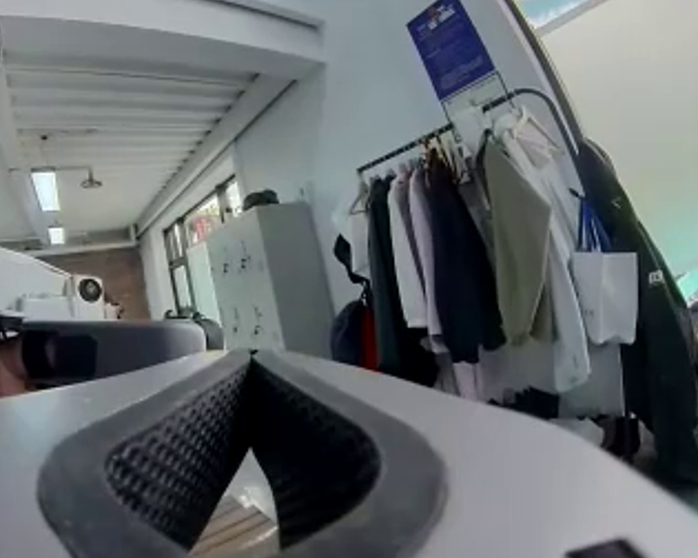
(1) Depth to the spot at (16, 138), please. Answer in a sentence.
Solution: I'd estimate 1.56 m.
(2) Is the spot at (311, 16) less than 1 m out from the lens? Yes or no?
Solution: no
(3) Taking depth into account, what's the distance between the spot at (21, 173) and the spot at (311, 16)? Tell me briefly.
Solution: Straight line: 2.83 m.
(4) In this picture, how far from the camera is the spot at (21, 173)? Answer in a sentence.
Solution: The spot at (21, 173) sits about 1.94 m away.
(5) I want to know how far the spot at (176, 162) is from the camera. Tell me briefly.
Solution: Roughly 3.33 m.
